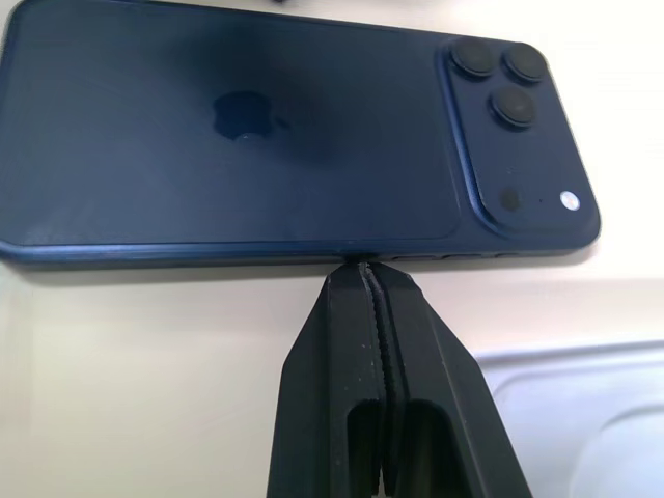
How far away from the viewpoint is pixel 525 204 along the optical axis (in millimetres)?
108

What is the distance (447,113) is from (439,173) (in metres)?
0.021

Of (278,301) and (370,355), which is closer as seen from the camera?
(370,355)

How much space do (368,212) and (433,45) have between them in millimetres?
60

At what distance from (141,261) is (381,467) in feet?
0.195

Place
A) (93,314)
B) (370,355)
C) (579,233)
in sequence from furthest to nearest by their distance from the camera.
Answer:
(579,233), (93,314), (370,355)

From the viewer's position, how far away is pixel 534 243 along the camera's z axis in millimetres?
106

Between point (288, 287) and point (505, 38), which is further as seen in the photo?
point (505, 38)

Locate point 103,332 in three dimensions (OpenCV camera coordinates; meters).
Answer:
(-0.045, 0.017, 0.082)

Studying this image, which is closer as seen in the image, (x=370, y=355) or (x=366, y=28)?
(x=370, y=355)

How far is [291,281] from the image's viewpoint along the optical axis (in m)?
0.092

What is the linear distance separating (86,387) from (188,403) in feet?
0.069

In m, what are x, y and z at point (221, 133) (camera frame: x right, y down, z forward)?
(-0.024, -0.027, 0.095)

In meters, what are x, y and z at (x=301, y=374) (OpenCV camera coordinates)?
(-0.004, 0.019, 0.062)

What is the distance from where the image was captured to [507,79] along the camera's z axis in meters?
0.120

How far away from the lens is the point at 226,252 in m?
0.086

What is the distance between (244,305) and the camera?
0.088m

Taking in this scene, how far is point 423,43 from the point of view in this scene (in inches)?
4.65

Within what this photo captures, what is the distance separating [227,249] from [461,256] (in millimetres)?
56

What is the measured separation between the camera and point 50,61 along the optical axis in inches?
3.63

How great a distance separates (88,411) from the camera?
0.083m

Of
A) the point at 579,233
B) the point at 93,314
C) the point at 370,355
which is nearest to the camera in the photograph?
the point at 370,355

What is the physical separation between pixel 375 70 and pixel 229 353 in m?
0.082
